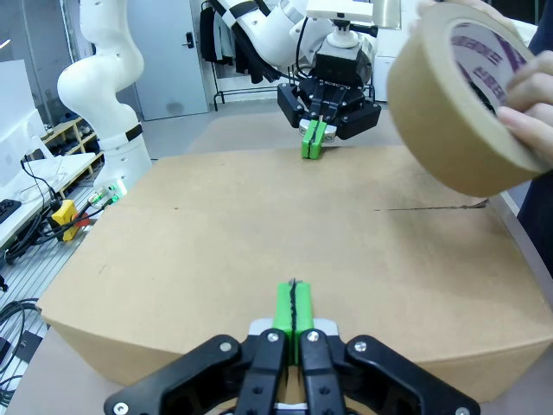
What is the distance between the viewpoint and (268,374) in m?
0.084

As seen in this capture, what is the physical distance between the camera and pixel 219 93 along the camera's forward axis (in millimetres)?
3920

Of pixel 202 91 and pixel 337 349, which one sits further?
pixel 202 91

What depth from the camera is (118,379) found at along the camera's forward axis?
0.727 feet

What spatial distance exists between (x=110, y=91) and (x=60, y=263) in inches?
16.21

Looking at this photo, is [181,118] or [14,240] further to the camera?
[181,118]

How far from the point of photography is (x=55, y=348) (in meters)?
0.258

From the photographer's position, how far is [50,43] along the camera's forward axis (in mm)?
2271

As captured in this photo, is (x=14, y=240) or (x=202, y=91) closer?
(x=14, y=240)

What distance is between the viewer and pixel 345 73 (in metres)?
0.338

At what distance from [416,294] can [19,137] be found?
110.9 cm

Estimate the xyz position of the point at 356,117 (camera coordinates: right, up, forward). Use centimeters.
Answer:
(9.3, 11.5, 34.0)

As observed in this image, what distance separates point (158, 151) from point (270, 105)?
153.6cm

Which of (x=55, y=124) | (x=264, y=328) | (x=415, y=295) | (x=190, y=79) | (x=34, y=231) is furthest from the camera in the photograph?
(x=190, y=79)

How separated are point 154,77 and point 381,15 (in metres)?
2.961

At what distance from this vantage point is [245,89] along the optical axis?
3.845m

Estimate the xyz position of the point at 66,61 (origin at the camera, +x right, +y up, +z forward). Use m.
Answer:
(-2.364, 1.726, 2.583)

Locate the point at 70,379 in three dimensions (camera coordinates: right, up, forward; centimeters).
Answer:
(-20.8, -16.5, 23.0)

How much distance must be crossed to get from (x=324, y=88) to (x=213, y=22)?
3.582 metres

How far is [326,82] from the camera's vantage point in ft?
1.205

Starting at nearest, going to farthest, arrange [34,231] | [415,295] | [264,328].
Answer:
[264,328] → [415,295] → [34,231]

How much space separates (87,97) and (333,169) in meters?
0.527

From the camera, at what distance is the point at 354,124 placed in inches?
13.43
